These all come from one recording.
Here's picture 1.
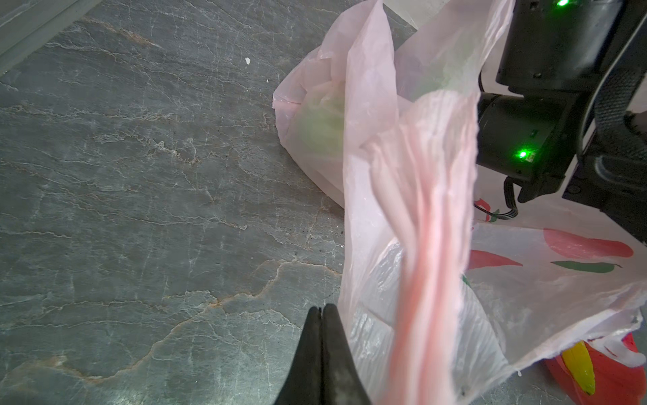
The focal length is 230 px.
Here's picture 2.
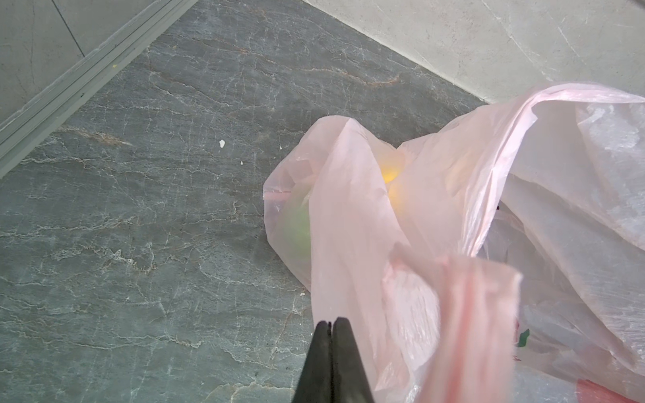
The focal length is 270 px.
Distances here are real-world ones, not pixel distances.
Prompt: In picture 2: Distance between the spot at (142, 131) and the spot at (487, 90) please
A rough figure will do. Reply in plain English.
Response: Estimated: 60 cm.

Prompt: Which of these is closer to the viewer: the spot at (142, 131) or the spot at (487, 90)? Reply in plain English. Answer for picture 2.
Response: The spot at (142, 131) is in front.

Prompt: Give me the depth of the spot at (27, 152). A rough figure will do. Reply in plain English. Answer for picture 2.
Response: About 28 cm from the camera.

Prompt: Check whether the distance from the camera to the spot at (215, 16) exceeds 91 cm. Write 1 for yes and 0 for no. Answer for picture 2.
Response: 0

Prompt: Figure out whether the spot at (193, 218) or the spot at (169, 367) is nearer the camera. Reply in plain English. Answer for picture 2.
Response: The spot at (169, 367), I think.

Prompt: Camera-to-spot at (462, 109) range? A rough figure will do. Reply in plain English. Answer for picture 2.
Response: 48 cm, roughly.

